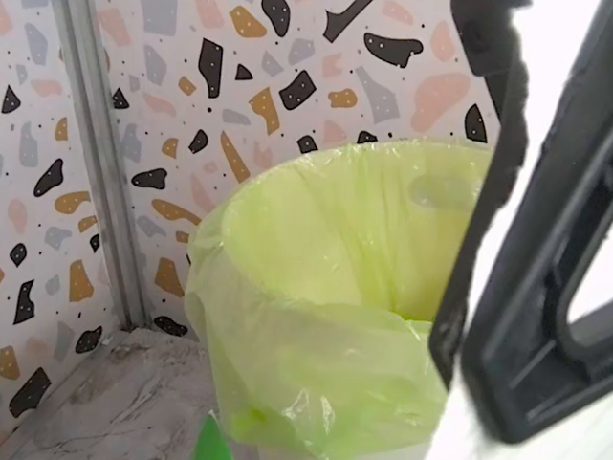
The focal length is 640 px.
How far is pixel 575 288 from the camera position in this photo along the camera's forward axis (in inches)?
3.19

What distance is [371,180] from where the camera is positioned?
53.5cm

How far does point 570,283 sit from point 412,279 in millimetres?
491

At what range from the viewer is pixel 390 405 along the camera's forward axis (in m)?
0.32

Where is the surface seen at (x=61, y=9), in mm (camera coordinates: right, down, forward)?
(-248, -215, 718)

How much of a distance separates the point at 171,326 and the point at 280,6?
1.389 ft

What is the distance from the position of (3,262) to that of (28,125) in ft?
0.43

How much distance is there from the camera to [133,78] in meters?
0.76

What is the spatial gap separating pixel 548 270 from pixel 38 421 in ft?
2.40

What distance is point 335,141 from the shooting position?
2.307 ft

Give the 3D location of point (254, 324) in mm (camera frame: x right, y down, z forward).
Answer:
(-24, 47, 337)

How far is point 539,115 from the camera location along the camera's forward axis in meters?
0.09

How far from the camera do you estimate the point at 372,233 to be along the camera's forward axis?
1.820ft

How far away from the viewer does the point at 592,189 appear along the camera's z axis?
84 mm

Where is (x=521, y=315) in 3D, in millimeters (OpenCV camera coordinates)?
(28, 10, 78)

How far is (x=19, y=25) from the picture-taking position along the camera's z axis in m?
0.68
